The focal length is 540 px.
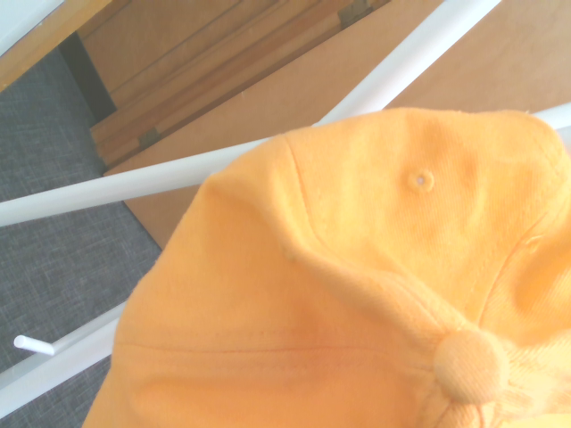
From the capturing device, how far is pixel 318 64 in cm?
155.6

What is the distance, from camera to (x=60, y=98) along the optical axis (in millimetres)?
1850

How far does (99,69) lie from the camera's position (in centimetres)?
193.4

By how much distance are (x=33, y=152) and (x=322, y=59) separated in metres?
0.929

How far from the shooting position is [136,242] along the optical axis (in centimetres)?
190.0

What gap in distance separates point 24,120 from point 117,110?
13.49 inches

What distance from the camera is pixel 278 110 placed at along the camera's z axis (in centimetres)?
163.8

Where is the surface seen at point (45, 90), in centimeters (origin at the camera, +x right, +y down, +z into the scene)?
(-79.3, -39.2, 180.0)

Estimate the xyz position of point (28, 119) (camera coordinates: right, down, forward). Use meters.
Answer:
(-0.804, -0.282, 1.705)

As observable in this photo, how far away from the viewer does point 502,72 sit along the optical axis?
138.9 centimetres

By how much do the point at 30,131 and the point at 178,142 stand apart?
451mm

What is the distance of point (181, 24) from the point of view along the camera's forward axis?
5.793ft

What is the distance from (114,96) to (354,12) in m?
0.921

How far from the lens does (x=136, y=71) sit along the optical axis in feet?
6.156

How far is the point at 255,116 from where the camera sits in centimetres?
167.7

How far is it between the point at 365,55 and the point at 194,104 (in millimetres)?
611

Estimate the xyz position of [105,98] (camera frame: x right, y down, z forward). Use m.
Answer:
(-0.638, -0.391, 1.923)

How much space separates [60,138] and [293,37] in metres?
0.838
